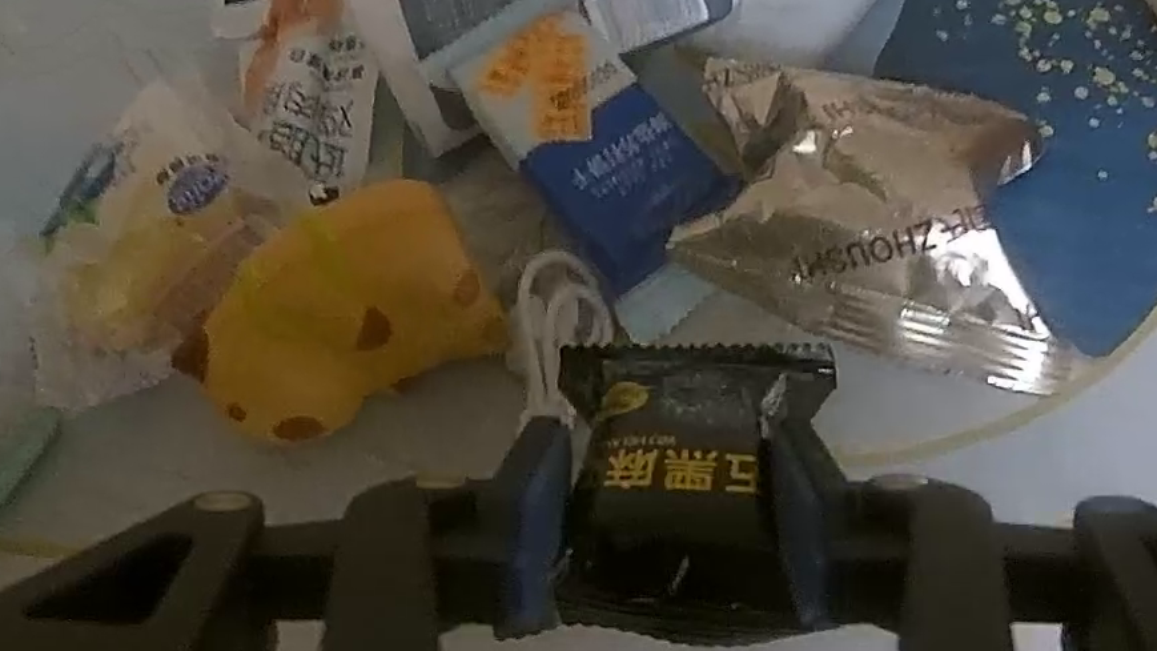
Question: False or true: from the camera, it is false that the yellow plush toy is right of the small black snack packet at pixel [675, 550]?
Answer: true

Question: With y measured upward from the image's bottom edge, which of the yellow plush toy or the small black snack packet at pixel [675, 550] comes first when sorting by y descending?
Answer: the yellow plush toy

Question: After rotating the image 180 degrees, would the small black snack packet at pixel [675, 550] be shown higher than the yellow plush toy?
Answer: yes

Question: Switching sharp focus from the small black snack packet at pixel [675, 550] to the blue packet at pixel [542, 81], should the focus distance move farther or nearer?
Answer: farther

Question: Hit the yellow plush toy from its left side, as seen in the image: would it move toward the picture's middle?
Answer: yes

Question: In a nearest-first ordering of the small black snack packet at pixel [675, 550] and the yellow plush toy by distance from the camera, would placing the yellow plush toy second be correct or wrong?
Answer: correct

